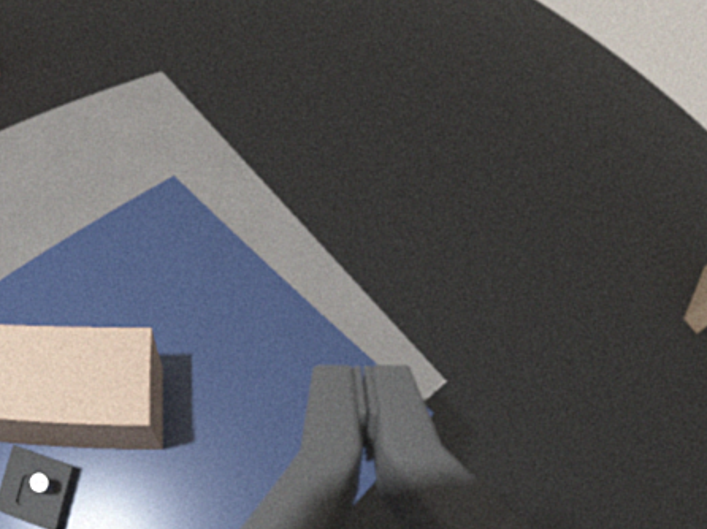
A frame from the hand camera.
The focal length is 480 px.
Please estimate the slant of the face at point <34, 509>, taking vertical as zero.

~89 deg

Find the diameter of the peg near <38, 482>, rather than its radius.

~14 mm

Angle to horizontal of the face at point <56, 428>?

~89 deg

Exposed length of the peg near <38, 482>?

~24 mm

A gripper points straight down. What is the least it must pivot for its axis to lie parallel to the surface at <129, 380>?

~90 deg

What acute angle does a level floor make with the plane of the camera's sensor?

~38 deg

